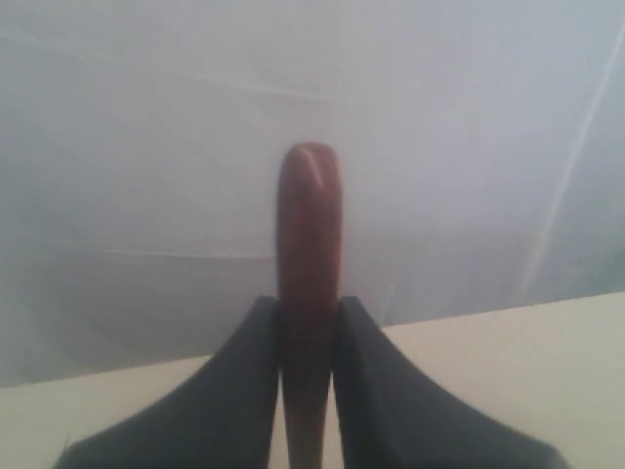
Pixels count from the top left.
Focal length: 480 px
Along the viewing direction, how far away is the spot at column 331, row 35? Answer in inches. 24.0 in
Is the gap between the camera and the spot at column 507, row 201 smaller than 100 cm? yes
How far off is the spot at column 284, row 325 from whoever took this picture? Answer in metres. 0.111 m
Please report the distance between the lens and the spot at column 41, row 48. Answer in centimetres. 51.8 cm
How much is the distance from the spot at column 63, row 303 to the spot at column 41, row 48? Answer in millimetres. 385 mm
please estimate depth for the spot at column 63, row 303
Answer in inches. 28.7 in
